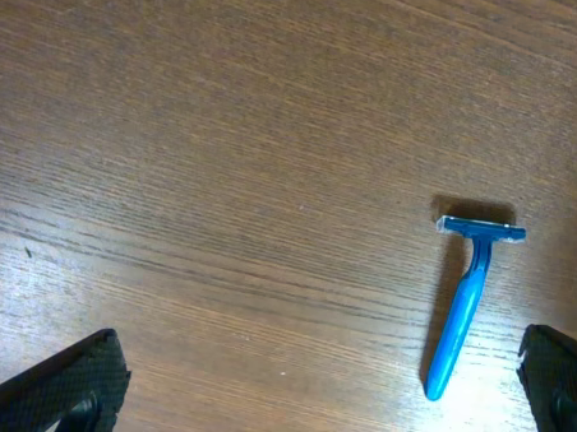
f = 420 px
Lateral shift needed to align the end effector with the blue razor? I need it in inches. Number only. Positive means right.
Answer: 3.1
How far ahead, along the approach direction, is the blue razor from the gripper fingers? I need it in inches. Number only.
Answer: 4.2
